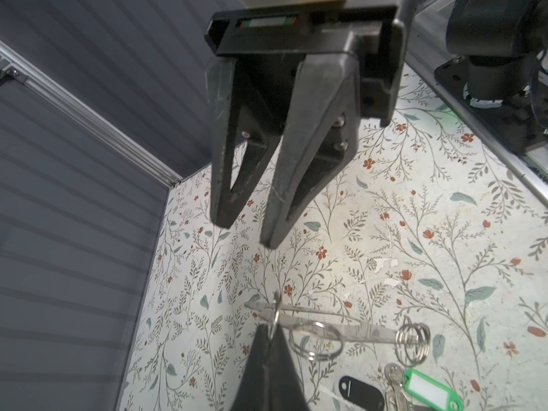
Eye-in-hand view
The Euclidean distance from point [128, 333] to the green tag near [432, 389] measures 59 centimetres.
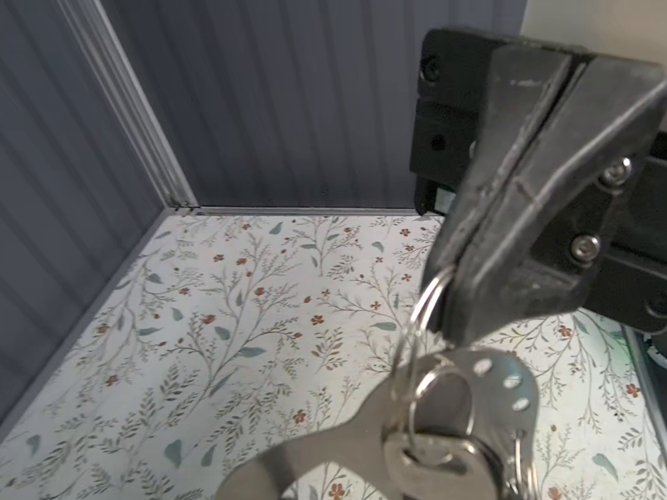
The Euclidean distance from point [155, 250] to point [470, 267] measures 71 centimetres.
